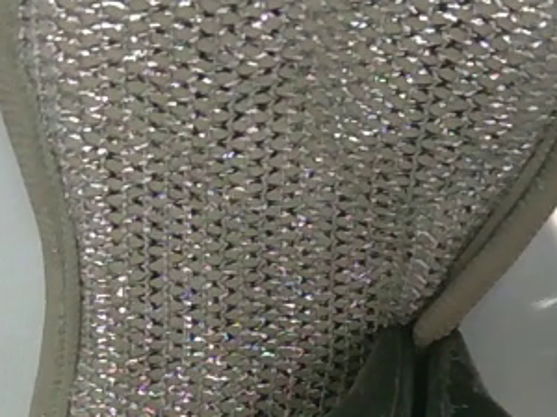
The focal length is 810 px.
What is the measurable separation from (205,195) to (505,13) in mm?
52

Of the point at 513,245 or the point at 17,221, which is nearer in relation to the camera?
the point at 513,245

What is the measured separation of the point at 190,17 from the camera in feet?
0.38

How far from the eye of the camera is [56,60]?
12.2 cm

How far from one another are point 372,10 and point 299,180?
28 millimetres

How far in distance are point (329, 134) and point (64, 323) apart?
5.5 centimetres

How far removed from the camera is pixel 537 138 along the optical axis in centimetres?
11.8

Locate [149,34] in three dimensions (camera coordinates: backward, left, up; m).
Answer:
(-0.117, 0.017, 0.024)

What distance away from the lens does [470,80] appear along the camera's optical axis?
11.5 cm

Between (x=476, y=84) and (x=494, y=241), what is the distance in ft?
0.09

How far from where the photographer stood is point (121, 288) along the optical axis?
0.13 meters

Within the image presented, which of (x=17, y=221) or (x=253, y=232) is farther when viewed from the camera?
(x=17, y=221)

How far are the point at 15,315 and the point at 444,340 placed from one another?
19.4 centimetres

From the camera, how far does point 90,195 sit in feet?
0.42

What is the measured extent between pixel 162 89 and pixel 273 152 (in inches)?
0.71

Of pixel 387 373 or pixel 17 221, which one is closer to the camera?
pixel 387 373

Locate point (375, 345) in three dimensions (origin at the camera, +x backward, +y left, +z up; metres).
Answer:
(-0.132, -0.016, -0.023)

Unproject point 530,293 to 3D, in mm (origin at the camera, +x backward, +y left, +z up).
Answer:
(-273, -89, -30)

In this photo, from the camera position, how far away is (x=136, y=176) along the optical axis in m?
0.13

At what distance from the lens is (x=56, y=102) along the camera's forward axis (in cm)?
12.4

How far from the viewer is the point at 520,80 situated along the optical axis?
11.4cm
